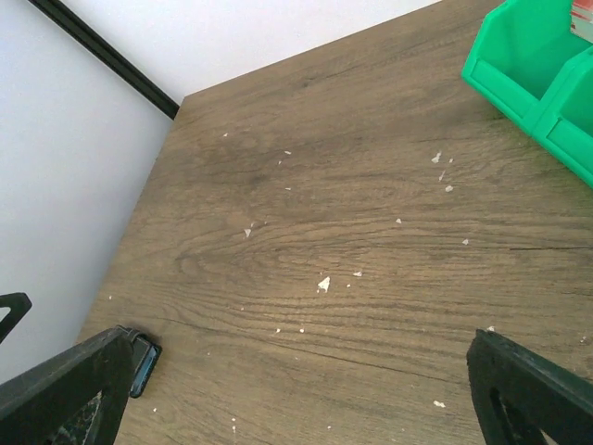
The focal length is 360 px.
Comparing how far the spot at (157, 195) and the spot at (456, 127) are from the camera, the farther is the spot at (157, 195).
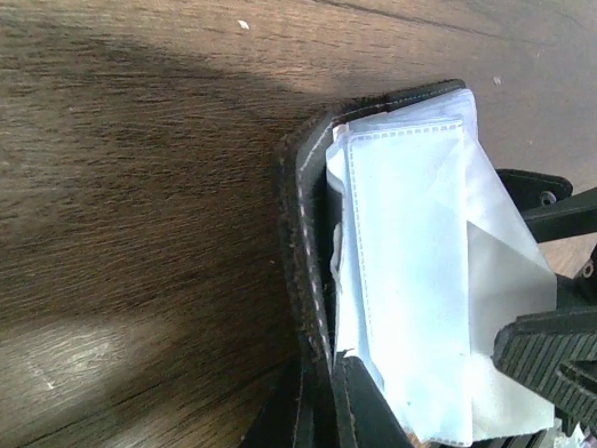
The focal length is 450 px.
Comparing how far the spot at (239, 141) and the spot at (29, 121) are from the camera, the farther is the spot at (239, 141).
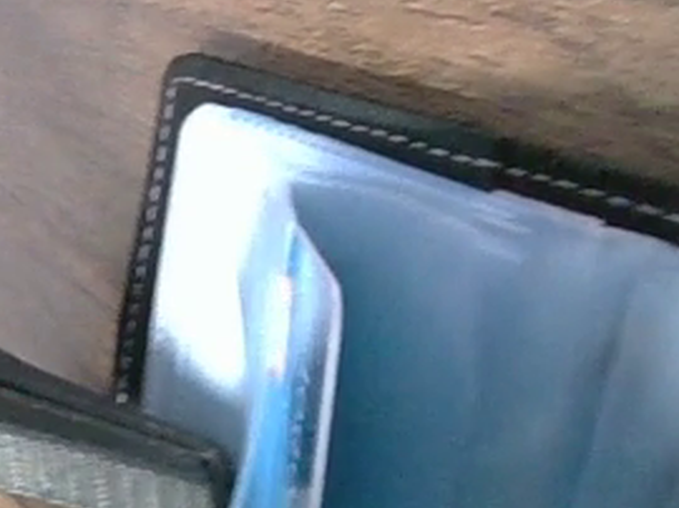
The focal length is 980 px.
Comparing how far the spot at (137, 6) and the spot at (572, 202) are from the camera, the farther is the spot at (137, 6).
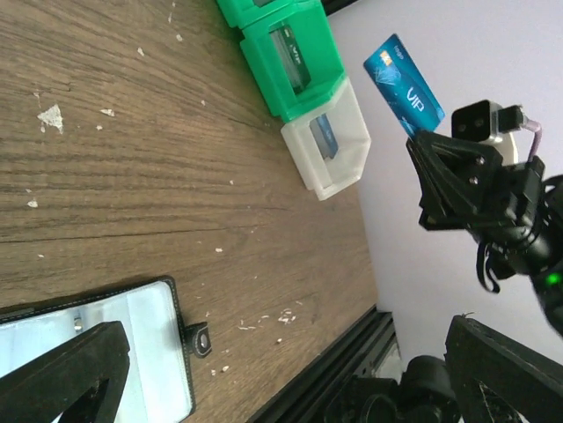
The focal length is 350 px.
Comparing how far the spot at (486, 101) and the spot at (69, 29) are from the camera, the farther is the spot at (486, 101).
